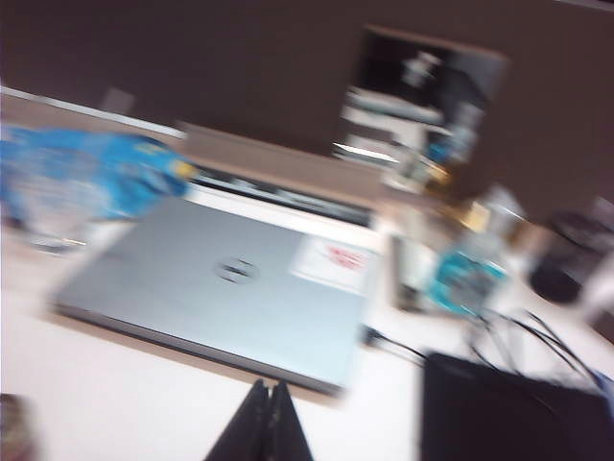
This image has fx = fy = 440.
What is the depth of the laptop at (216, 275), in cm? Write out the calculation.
Physical size: about 31.2 cm
Opposite edges: (111, 244), (363, 320)
Size in the image = sqrt((363 - 111)^2 + (320 - 244)^2) = 263 px
Distance from the camera = focal length * physical size / size in the image = 440 * 31.2 / 263 = 52.2 cm
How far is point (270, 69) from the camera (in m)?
0.71
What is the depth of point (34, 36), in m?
0.78
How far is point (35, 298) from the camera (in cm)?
46.9
